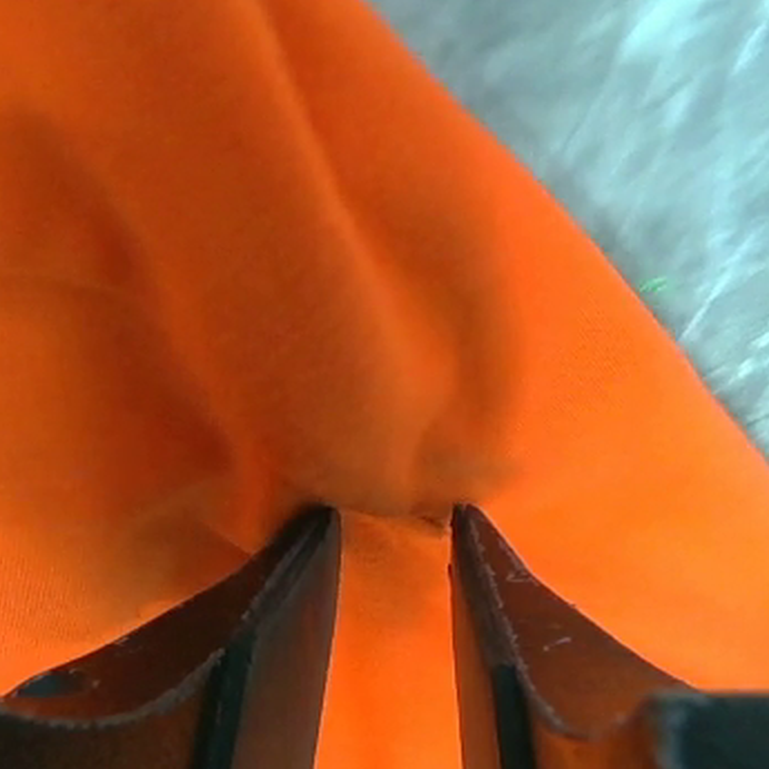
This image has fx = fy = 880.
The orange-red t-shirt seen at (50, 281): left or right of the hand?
Left

